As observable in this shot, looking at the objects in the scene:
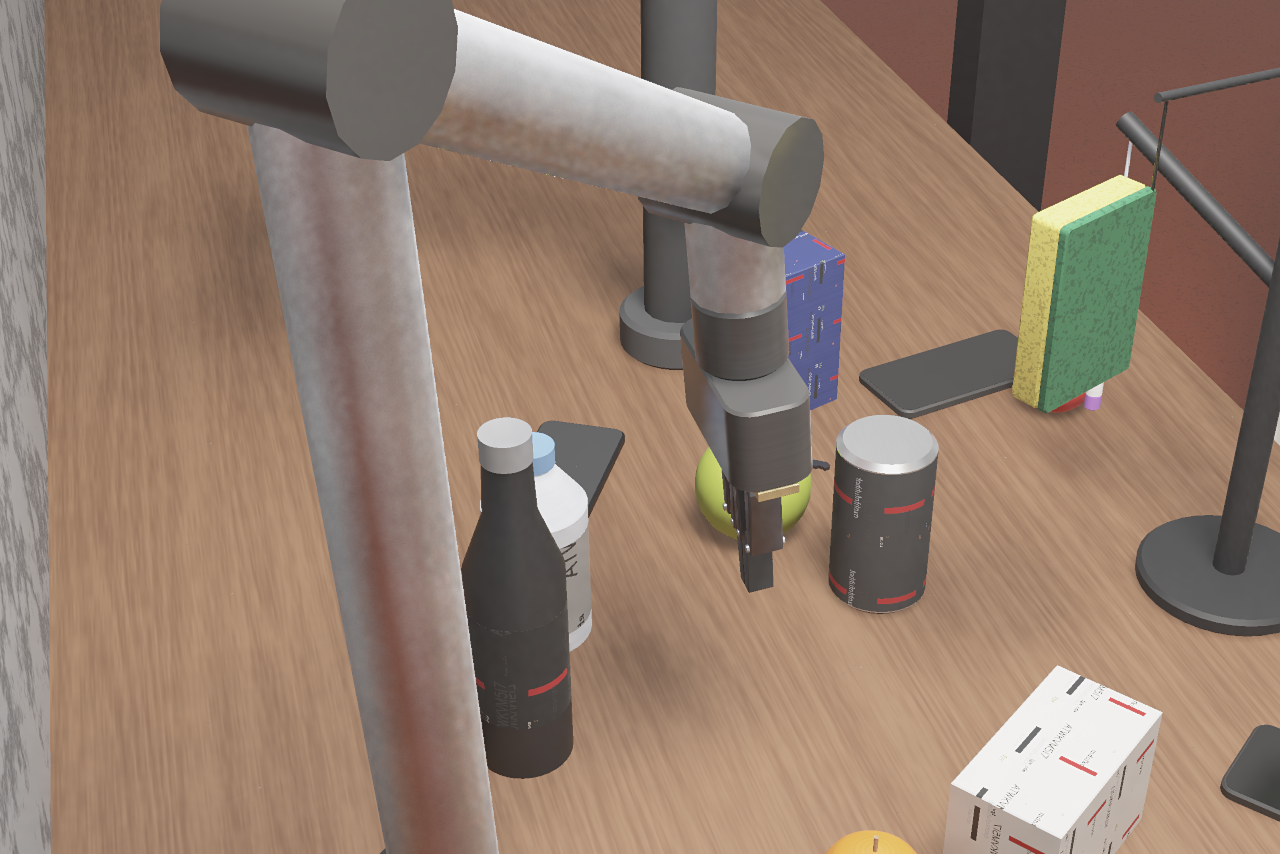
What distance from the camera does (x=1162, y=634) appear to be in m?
1.19

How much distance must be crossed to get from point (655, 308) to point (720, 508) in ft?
0.91

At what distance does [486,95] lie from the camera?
64.0 cm

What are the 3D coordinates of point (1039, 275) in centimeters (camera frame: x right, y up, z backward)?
(21.2, 8.0, -95.4)

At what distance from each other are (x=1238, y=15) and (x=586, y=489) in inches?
140.97

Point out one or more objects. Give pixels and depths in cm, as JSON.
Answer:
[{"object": "sponge", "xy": [1082, 292], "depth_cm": 96.1}, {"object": "phone", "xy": [945, 374], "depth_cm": 144.6}]

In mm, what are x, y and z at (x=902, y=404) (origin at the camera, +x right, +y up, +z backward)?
(206, 18, -1410)

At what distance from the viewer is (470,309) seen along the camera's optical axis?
5.118ft

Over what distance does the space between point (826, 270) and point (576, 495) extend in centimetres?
32.4

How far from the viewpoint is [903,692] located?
1.14 meters

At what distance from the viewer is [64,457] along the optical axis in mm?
1378

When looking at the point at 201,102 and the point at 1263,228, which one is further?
the point at 1263,228

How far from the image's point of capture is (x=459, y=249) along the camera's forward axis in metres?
1.65

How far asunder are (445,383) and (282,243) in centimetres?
85.0

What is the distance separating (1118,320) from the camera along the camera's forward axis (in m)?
1.00

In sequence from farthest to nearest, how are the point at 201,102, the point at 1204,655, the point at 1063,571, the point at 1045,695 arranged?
the point at 1063,571 → the point at 1204,655 → the point at 1045,695 → the point at 201,102

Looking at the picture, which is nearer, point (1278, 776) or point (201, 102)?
point (201, 102)

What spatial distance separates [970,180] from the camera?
1759 mm
